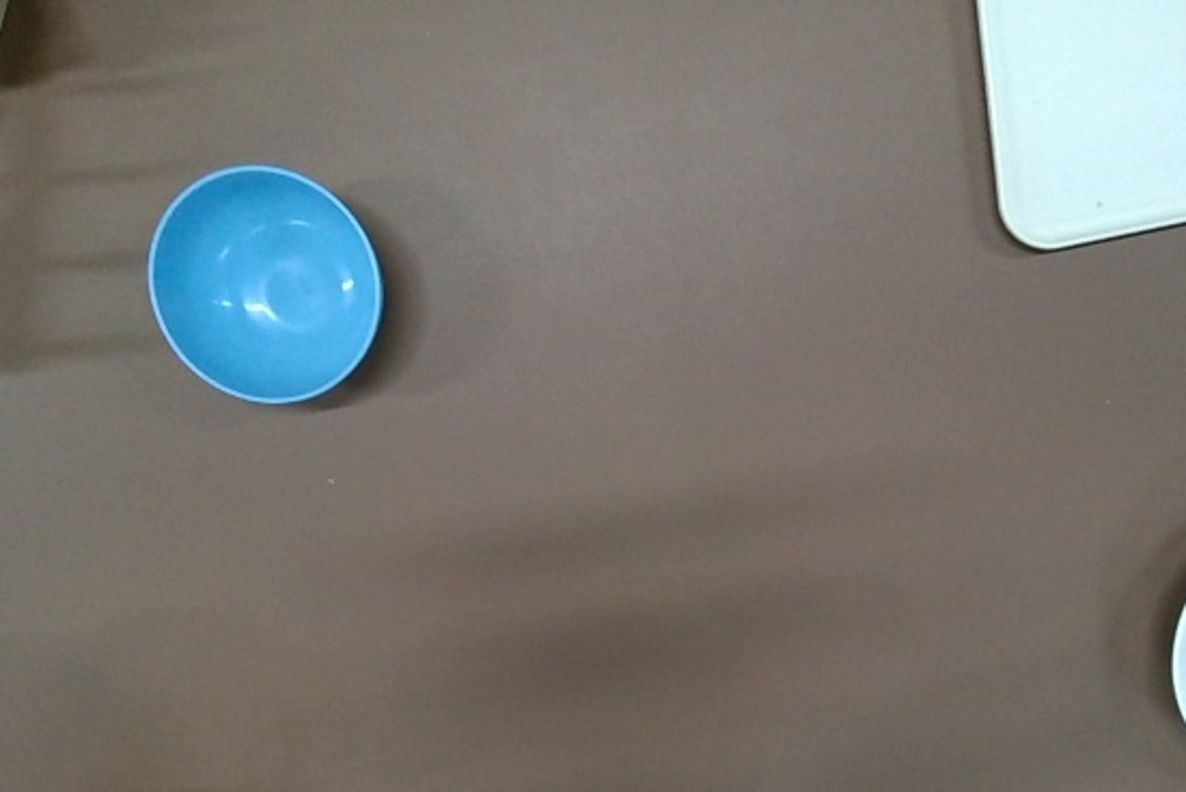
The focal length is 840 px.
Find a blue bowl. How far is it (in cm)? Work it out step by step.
Position in the image: (266, 285)
Endpoints: (186, 363), (343, 206)
Apparent span = √((343 - 186)² + (363 - 206)²) = 222 px
Actual span ≈ 13.4 cm
Distance from the camera = focal length · actual span / apparent span = 840 · 13.4 / 222 = 50.7 cm
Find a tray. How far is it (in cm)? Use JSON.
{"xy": [1152, 104], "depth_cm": 51.8}
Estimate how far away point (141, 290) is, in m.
0.535
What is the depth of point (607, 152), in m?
0.521
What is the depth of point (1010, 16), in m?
0.508
